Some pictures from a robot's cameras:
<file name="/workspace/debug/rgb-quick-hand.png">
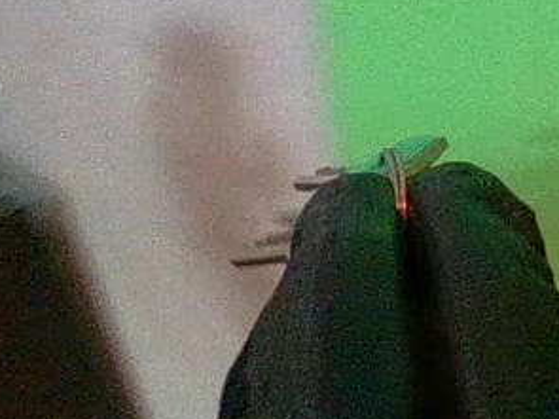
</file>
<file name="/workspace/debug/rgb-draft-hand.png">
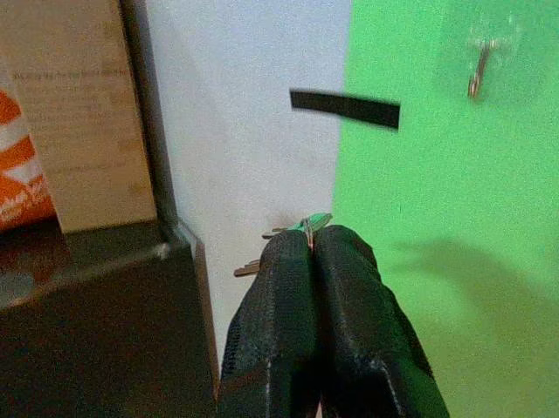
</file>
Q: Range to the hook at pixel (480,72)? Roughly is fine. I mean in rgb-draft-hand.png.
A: 18 centimeters.
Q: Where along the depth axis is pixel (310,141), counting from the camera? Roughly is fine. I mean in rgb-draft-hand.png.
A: 31 centimeters.
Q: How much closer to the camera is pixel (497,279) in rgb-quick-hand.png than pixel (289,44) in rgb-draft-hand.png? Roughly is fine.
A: 23 centimeters.
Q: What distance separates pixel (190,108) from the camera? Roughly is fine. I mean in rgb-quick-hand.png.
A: 40 centimeters.
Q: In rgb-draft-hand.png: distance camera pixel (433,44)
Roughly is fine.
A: 19 centimeters.
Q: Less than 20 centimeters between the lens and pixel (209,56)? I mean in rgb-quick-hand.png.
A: No.
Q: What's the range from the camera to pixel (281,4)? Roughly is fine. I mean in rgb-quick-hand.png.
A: 30 centimeters.
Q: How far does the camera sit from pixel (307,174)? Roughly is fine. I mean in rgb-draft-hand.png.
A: 32 centimeters.
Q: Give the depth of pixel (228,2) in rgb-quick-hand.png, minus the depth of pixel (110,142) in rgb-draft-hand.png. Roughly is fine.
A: -25 centimeters.
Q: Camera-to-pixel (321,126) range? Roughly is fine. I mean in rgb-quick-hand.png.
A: 33 centimeters.
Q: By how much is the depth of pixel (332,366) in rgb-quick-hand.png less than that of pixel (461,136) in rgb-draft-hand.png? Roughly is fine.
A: 13 centimeters.
